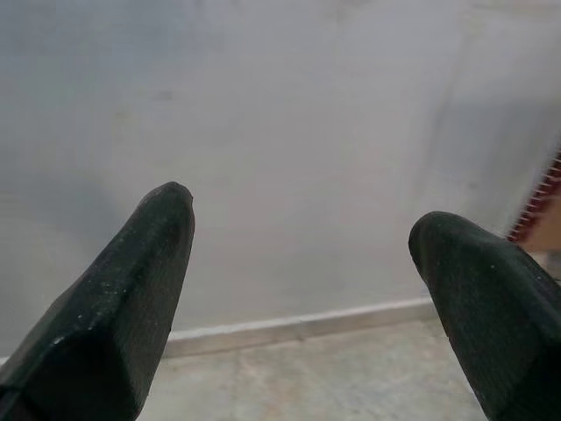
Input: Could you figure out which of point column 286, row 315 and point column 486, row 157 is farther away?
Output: It would be point column 286, row 315.
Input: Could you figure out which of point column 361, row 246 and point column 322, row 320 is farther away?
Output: It would be point column 322, row 320.
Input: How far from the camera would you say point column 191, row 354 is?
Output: Depth: 89.9 cm.
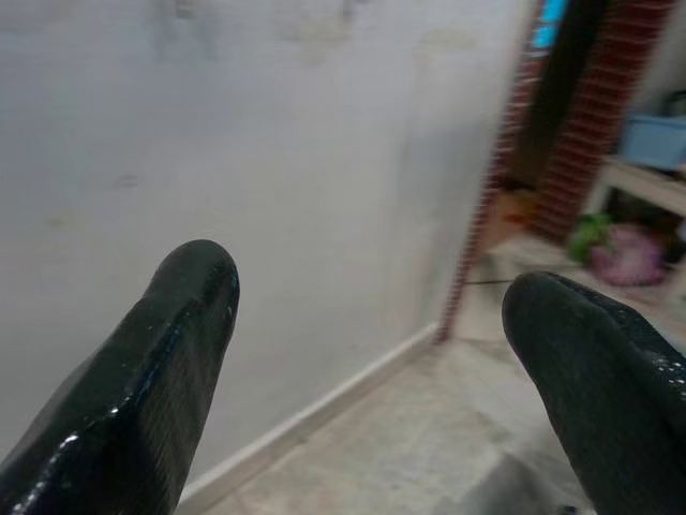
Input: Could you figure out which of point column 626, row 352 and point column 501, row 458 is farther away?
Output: It would be point column 501, row 458.
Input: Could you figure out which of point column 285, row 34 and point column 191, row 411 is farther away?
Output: It would be point column 285, row 34.
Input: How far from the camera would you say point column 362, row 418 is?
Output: Depth: 101.3 cm.
